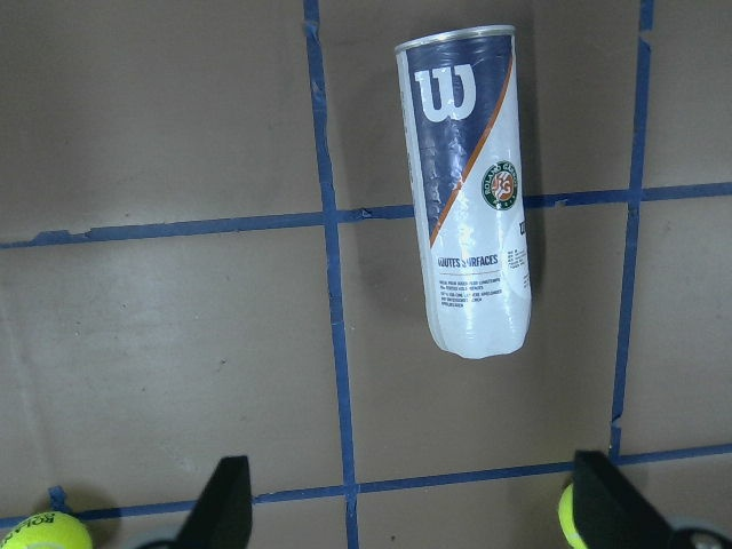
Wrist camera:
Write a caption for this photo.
A Wilson tennis ball can lies on a brown surface marked with a grid of blue tape.
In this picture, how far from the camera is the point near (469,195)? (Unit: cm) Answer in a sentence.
From the viewpoint of this photo, the point near (469,195) is 33.2 cm away.
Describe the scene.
A white and dark blue Wilson can lies on a brown surface divided by strips of blue tape. Two yellow-green balls are partly visible near the bottom corners. Dark gripper fingers show along the bottom edge.
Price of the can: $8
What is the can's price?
The can's price is $8.
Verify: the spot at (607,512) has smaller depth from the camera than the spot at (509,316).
yep
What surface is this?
A flat brown surface with blue tape lines
